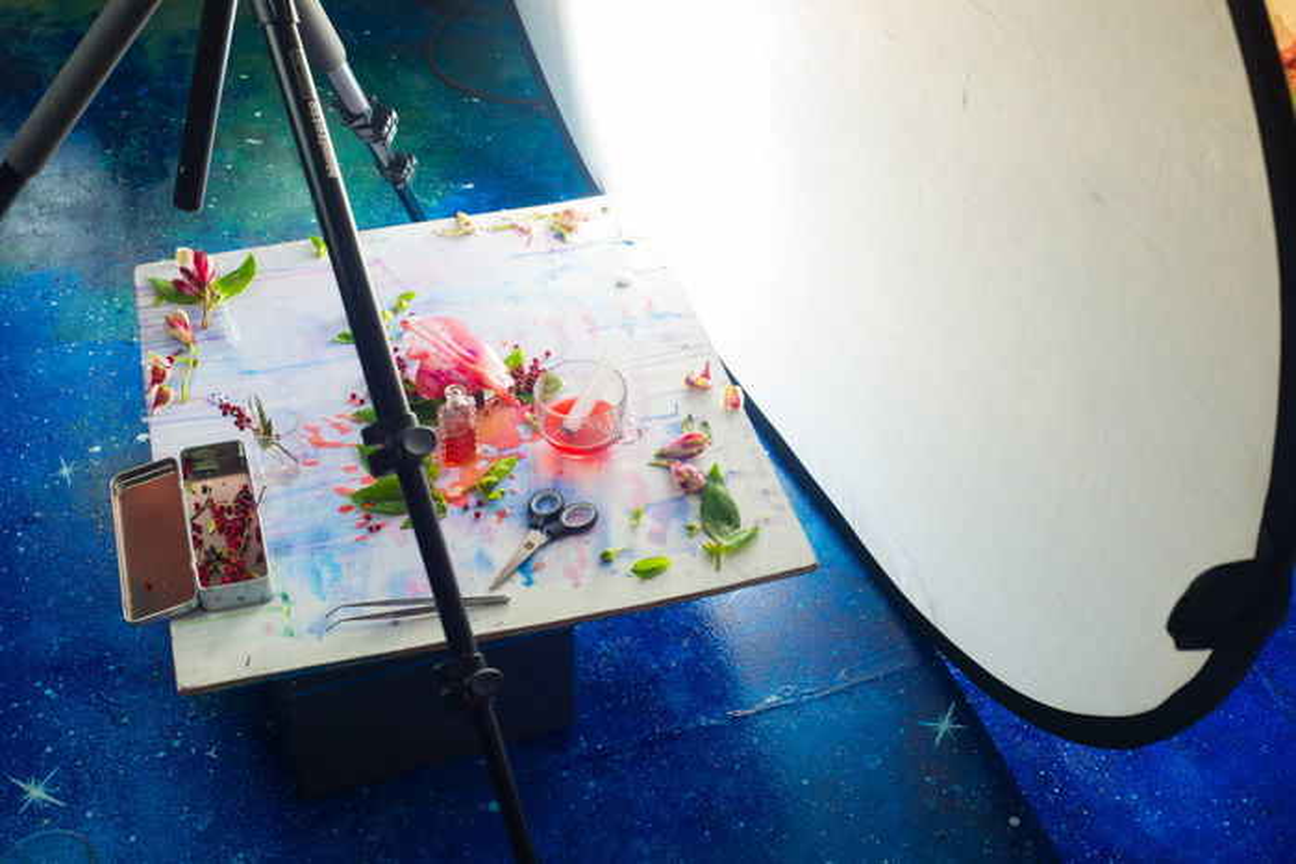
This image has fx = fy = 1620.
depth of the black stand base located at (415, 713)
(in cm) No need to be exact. Close to 152cm.
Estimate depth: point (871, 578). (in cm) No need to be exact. It's 177cm away.
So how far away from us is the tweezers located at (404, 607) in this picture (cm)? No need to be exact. 134cm from the camera.
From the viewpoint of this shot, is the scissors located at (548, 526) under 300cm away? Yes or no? Yes.
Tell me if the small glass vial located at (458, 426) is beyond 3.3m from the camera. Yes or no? No.
